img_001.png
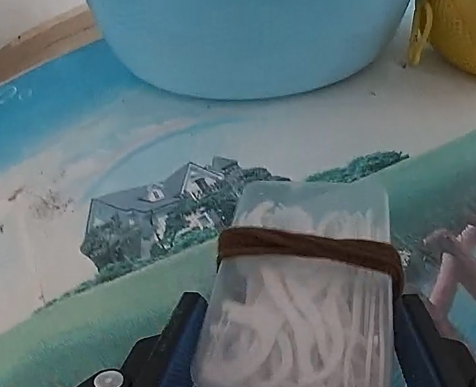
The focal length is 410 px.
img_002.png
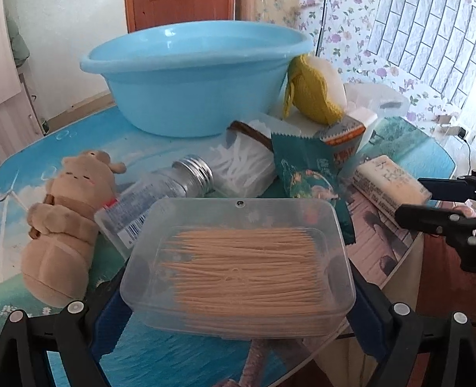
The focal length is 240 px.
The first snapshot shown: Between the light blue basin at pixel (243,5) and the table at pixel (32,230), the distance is 13.5 cm.
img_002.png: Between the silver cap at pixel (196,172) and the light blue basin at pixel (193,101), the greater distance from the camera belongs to the light blue basin.
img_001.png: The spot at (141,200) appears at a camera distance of 17.6 cm.
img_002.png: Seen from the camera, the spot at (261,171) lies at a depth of 16.3 cm.
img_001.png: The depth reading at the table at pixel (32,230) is 17.2 cm.
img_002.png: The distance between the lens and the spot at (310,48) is 17.7 cm.
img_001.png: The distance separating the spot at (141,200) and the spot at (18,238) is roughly 6.4 cm.
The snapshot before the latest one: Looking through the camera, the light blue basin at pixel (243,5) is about 14.5 cm away.
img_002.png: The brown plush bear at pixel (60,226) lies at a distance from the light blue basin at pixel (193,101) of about 13.1 cm.
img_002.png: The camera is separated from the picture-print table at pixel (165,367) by 9.6 cm.
